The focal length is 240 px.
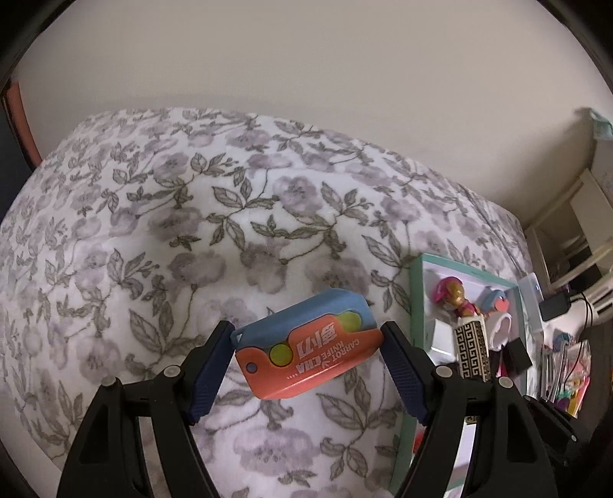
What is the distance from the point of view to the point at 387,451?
0.18 m

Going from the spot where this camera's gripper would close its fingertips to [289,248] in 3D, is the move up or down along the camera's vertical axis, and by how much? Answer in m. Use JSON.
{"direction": "up", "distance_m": 0.052}

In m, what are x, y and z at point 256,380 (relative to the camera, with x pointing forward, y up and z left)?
(0.094, -0.052, 0.022)

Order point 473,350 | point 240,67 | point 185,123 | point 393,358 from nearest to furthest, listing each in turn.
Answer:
point 393,358 < point 473,350 < point 240,67 < point 185,123

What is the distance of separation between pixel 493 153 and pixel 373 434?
55.1 cm

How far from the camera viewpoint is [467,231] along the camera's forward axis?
0.34 m

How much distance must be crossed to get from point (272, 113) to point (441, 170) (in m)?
0.37

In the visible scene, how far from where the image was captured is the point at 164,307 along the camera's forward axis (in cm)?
21.1

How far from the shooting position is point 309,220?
0.29 metres

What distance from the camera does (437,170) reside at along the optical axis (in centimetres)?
41.6

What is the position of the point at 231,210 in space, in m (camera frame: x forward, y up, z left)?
(0.279, 0.065, 0.092)

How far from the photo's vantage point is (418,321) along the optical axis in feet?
0.76

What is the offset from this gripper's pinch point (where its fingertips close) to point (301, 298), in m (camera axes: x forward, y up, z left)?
(0.113, -0.002, 0.004)

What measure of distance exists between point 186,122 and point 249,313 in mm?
398

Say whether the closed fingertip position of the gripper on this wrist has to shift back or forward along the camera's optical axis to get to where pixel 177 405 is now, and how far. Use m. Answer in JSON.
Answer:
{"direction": "back", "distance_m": 0.072}

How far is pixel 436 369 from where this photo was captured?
7.2 cm

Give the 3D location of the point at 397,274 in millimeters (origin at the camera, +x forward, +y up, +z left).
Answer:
(278, -14, -114)

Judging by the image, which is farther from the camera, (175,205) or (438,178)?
(438,178)

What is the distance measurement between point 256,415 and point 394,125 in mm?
492

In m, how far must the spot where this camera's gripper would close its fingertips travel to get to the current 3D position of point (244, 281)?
0.13

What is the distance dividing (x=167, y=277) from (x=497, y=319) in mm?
405

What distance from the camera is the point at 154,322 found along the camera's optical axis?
202 millimetres

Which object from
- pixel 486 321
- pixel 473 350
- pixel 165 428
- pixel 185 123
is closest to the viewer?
pixel 165 428

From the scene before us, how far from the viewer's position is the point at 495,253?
33.8 cm

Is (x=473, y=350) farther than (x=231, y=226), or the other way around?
(x=231, y=226)

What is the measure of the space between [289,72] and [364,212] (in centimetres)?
29.7
